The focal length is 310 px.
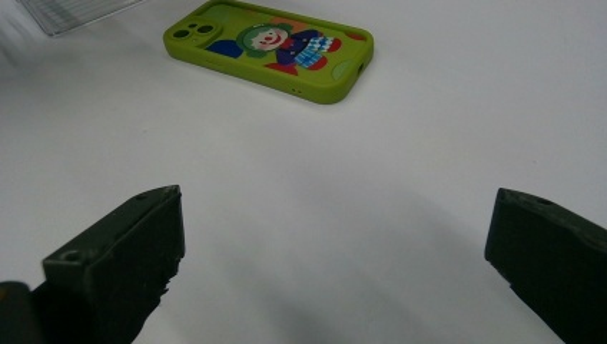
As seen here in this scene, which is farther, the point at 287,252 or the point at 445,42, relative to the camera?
the point at 445,42

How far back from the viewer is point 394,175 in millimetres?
166

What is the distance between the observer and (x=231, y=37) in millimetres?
233

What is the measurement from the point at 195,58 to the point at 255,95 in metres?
0.06

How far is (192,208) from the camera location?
0.16 m

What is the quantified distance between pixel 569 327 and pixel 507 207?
0.090 ft

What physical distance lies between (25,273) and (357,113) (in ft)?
0.62

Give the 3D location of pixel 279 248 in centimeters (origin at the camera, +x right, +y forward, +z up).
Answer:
(-1.1, 14.5, -3.6)

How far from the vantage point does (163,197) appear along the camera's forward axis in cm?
8.0

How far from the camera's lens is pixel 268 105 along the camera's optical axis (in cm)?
20.3

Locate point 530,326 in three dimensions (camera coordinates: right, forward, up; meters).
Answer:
(0.089, 0.121, -0.060)

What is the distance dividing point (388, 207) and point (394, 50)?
0.14 m

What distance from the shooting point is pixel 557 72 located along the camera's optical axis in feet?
0.69

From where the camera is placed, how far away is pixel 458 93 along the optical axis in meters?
0.20

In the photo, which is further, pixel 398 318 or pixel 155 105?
pixel 155 105

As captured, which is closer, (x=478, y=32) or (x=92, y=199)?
(x=92, y=199)

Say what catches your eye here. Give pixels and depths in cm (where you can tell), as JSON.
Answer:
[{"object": "clear ribbed plastic rack", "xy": [75, 13]}, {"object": "white tabletop", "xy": [430, 129], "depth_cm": 18.4}]

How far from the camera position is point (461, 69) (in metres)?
0.22
